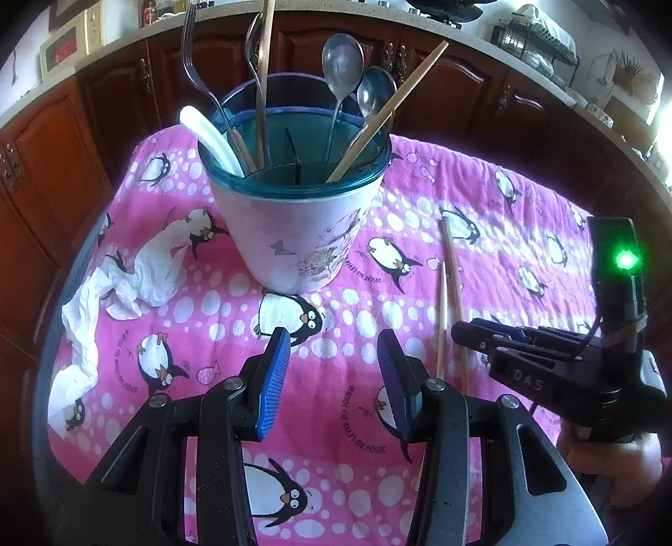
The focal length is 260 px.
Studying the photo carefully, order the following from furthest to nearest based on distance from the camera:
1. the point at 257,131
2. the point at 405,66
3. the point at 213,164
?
the point at 405,66 > the point at 257,131 > the point at 213,164

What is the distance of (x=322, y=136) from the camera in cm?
18.2

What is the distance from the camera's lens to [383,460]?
142 millimetres

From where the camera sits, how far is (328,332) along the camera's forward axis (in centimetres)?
19.5

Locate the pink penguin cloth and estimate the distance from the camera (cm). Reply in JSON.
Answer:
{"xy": [524, 234], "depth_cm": 29.0}

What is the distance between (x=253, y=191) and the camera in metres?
0.12

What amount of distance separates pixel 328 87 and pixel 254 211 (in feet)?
0.40

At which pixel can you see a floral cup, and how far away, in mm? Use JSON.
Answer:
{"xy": [293, 234], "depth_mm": 141}

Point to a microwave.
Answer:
(71, 38)

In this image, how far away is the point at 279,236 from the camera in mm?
142

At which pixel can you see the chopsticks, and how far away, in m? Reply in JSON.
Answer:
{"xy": [452, 269], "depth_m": 0.243}

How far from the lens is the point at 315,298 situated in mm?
213

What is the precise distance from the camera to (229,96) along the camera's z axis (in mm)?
139

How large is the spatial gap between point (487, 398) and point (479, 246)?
6.90 inches

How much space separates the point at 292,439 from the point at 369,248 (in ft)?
0.59

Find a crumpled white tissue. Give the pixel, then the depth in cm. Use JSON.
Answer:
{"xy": [139, 269], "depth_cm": 16.9}

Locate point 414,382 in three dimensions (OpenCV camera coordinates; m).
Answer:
(0.028, 0.037, 0.080)

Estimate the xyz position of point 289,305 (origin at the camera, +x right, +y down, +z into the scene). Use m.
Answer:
(-0.034, 0.025, 0.205)

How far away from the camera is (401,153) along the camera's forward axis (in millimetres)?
283

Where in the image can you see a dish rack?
[534, 30]

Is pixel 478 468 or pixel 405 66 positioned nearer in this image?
pixel 478 468

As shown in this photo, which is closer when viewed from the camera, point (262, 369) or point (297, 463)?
point (262, 369)

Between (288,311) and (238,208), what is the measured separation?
0.10m
